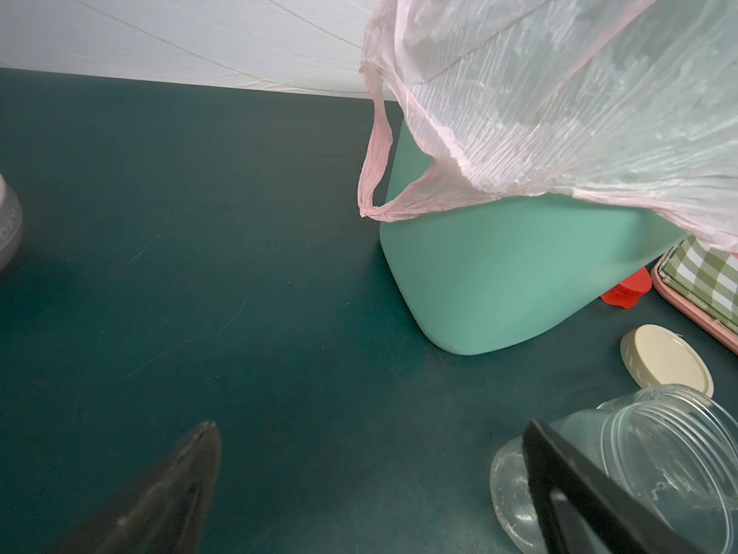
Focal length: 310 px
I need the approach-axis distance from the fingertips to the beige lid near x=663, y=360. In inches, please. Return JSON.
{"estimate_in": 7.2}
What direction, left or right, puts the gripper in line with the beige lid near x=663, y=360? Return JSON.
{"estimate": "right"}
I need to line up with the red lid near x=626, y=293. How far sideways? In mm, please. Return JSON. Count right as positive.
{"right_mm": 303}
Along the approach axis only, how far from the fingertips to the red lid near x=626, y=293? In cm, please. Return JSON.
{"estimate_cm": 25.2}
